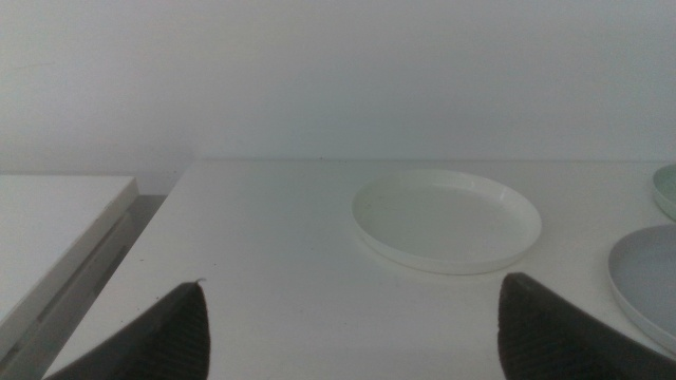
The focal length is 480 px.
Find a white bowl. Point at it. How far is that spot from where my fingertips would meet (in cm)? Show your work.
Where the fingertips would meet: pixel (358, 307), depth ≈ 11.9 cm
White bowl: pixel (446, 220), depth ≈ 49.0 cm
Forward = object depth - fingertip depth = 49.0 - 11.9 = 37.1 cm
Right of the fingertips ≈ 10.2 cm
Down from the fingertips ≈ 0.0 cm
Straight-line distance = √(forward² + right² + down²) = √(37.1² + 10.2² + 0.0²) = 38.5 cm
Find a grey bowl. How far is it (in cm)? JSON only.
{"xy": [645, 280], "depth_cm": 40.1}
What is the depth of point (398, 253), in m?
0.41
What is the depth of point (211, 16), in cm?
55.7
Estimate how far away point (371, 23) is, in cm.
56.0
